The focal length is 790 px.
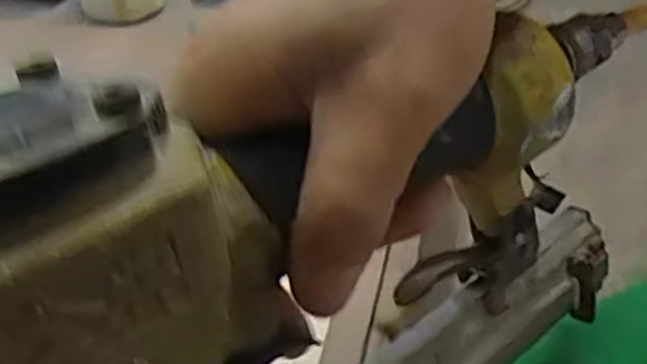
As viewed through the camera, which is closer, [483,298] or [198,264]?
[198,264]

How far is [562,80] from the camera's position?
9.40 inches

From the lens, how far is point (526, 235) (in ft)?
0.901

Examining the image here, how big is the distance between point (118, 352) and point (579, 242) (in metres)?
0.207

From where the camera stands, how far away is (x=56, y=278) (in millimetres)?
139

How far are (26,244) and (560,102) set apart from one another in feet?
0.532

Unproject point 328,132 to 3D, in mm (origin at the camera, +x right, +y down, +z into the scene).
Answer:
(1, -12, 184)

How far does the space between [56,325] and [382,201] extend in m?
0.076

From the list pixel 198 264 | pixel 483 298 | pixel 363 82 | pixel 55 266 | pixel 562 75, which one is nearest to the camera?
pixel 55 266

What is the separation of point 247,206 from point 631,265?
4.588ft

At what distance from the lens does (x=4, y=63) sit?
0.604 meters

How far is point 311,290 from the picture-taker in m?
0.192

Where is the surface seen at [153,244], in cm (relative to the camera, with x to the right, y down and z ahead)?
(-3.1, 1.1, 15.1)

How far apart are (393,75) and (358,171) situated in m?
0.024

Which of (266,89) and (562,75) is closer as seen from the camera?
(266,89)

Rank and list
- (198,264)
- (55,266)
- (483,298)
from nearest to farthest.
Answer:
(55,266), (198,264), (483,298)

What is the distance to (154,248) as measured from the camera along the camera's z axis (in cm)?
15.1

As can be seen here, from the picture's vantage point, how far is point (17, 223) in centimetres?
13.7

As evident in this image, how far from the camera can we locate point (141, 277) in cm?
15.1

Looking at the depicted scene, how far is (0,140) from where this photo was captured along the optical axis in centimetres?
14.3

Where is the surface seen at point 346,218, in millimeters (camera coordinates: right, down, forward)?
(5, 8, 183)
